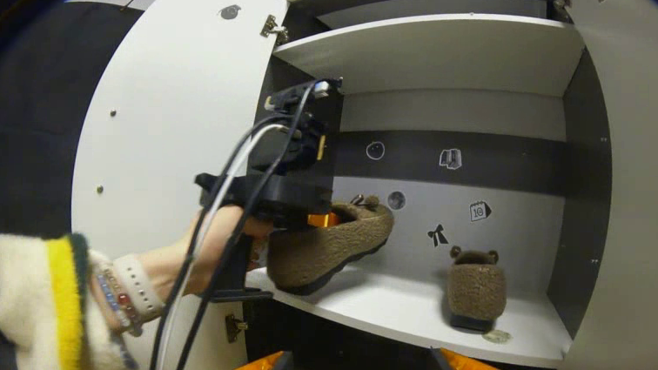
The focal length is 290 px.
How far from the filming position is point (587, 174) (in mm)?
260

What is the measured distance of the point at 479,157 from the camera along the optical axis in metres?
0.487

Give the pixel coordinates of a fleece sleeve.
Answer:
[53,321]

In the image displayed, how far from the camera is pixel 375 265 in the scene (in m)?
0.561

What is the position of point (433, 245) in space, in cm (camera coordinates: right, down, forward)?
(20.9, 13.5, 51.6)

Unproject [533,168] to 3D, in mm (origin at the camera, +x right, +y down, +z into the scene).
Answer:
(380, -55, 423)

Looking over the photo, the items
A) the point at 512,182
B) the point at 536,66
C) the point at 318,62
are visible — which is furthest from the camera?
the point at 318,62

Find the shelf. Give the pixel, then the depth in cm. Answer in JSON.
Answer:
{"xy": [409, 313], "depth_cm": 31.4}

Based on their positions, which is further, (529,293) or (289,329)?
(289,329)

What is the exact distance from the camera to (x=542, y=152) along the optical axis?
0.414 metres

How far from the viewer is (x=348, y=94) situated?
2.190ft

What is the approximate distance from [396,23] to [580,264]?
46.2 cm

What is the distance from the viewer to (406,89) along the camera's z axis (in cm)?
58.6

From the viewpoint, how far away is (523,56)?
0.322 meters

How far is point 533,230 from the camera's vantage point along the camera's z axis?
407mm

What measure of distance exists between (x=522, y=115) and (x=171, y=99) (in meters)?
0.606

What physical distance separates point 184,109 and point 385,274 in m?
0.478

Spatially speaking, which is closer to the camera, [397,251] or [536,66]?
[536,66]

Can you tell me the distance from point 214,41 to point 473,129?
50.8 cm
